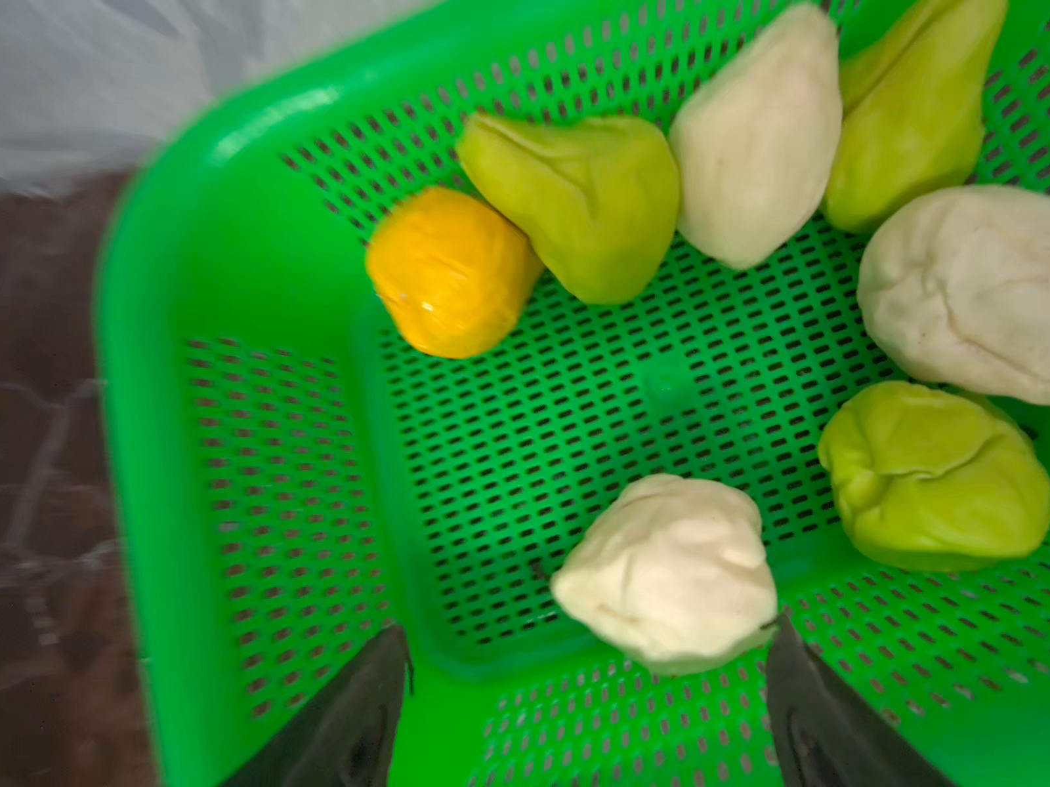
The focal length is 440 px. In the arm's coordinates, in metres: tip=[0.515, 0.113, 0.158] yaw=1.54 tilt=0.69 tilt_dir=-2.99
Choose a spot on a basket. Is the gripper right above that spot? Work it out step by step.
Basket: at (349, 482)
Going straight down, the gripper lands at: (609, 594)
Gap right in the picture ≈ -0.124 m
Gap up in the picture ≈ 0.036 m
Picture right, in the arm's axes = (cos(yaw), sin(yaw)) = (cos(1.54), sin(1.54)) = (0.031, 1.000)
Picture up, in the arm's axes = (-sin(yaw), cos(yaw)) = (-1.000, 0.031)
Move = gap right · picture right + gap up · picture up = -0.124 · (0.031, 1.000) + 0.036 · (-1.000, 0.031) = (-0.040, -0.123) m
Target = tip + move = (0.515, 0.113) + (-0.040, -0.123) = (0.475, -0.010) m
Length of the move = √((-0.040)² + (-0.123)²) = 0.129 m
Lined up (within 0.02 m)? 0.129 ≥ 0.02, so no
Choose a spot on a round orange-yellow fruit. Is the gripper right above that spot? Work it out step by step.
Round orange-yellow fruit: at (454, 266)
Going straight down, the gripper lands at: (609, 594)
Gap right in the picture ≈ -0.059 m
Gap up in the picture ≈ 0.112 m
Picture right, in the arm's axes = (cos(yaw), sin(yaw)) = (cos(1.54), sin(1.54)) = (0.031, 1.000)
Picture up, in the arm's axes = (-sin(yaw), cos(yaw)) = (-1.000, 0.031)
Move = gap right · picture right + gap up · picture up = -0.059 · (0.031, 1.000) + 0.112 · (-1.000, 0.031) = (-0.114, -0.056) m
Target = tip + move = (0.515, 0.113) + (-0.114, -0.056) = (0.401, 0.057) m
Length of the move = √((-0.114)² + (-0.056)²) = 0.127 m
Lined up (within 0.02 m)? 0.127 ≥ 0.02, so no
